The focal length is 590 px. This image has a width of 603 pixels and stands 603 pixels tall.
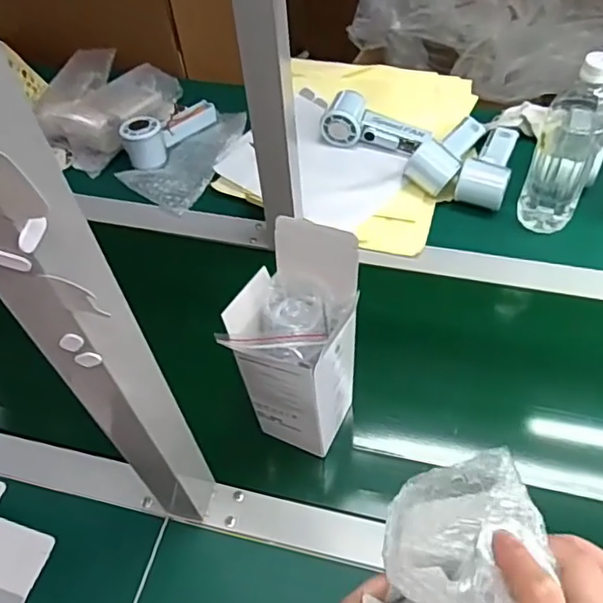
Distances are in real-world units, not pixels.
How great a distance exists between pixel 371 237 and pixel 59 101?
0.51 m

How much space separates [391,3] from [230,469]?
127.6 centimetres

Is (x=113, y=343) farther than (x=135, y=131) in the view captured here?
No

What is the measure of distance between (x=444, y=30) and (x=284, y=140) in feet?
3.70

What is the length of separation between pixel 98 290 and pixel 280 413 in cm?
29.2

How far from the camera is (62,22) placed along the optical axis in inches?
40.63

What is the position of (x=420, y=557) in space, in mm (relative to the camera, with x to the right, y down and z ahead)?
(64, 138, 317)

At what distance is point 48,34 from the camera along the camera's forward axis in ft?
3.35

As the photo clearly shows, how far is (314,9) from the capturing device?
2062 mm

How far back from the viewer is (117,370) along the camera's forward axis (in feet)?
1.10

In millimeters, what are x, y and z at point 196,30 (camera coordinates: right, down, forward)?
(-175, -452, 983)

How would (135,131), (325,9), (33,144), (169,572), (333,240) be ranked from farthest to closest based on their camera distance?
(325,9) → (135,131) → (169,572) → (333,240) → (33,144)

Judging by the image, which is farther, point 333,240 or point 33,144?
point 333,240

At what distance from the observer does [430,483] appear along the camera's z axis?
0.30 m

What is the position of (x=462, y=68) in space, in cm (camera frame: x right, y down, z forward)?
(44.3, -64.1, 161.8)

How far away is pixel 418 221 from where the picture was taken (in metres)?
0.76

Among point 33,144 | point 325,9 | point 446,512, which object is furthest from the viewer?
point 325,9

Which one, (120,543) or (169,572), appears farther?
(120,543)

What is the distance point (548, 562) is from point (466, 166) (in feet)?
1.86

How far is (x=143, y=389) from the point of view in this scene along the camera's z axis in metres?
0.38

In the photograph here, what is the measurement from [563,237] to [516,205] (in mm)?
72

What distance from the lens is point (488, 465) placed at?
307 mm

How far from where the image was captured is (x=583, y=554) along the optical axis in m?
0.28
